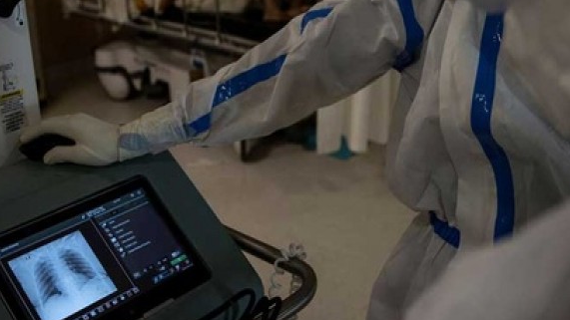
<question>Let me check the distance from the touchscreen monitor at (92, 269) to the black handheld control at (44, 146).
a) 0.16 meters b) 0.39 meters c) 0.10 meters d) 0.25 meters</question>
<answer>d)</answer>
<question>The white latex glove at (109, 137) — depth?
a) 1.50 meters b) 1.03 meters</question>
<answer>a)</answer>
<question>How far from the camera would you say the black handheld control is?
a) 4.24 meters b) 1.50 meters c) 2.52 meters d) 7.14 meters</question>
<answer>b)</answer>
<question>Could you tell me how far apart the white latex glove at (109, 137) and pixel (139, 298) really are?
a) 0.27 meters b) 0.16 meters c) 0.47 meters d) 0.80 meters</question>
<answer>a)</answer>
